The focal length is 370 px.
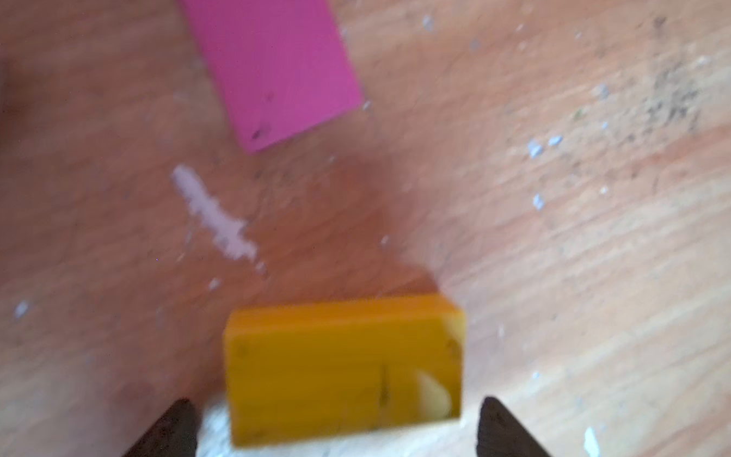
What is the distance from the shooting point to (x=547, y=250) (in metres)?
0.11

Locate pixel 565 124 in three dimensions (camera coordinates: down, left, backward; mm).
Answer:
(-28, -57, -109)

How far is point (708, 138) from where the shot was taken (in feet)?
0.40

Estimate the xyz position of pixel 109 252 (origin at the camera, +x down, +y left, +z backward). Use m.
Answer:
(0.005, 0.062, -0.084)

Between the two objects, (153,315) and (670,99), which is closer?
(153,315)

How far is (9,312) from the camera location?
0.08 meters

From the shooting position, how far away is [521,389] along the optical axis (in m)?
0.12

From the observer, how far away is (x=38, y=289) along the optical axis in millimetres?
81

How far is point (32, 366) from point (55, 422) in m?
0.01

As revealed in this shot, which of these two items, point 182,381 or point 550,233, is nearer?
point 182,381

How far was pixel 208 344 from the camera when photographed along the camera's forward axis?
0.09 m

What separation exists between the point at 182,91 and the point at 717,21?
15.5 cm

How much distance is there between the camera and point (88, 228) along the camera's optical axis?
0.08 meters

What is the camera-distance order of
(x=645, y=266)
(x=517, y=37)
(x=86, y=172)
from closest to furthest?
1. (x=86, y=172)
2. (x=517, y=37)
3. (x=645, y=266)

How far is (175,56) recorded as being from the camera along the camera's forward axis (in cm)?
8.0

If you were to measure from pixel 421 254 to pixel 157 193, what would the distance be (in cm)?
7.0

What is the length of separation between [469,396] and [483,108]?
8.0 cm

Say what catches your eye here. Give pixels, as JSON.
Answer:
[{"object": "yellow block", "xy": [344, 369]}]
